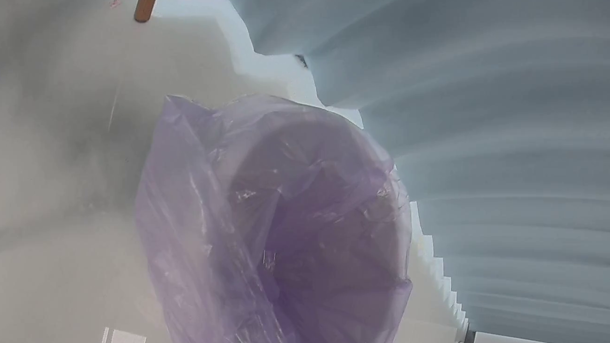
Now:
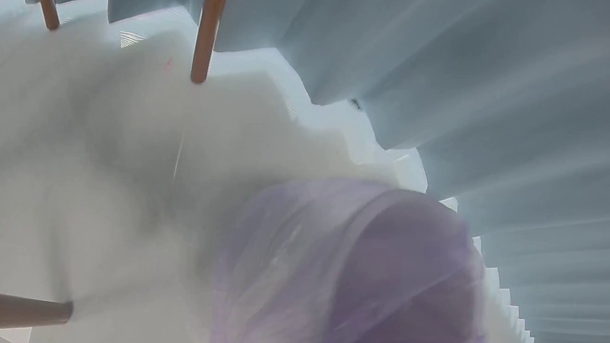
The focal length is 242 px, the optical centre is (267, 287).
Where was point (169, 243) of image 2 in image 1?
[92, 176]
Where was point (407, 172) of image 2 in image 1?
hidden
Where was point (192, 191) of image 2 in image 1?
[121, 125]
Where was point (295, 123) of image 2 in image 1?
[236, 71]
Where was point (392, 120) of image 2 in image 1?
[336, 77]
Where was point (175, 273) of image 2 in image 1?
[96, 207]
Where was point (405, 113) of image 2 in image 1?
[349, 71]
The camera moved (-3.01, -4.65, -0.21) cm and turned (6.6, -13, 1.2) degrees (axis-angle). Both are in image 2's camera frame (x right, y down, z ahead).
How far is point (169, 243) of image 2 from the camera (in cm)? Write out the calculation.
Same point in image 1: (92, 176)
Lens distortion: too large to triangulate
Depth ≈ 32.0 cm
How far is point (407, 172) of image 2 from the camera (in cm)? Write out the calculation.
Same point in image 1: hidden, so can't triangulate
Depth ≈ 51.6 cm
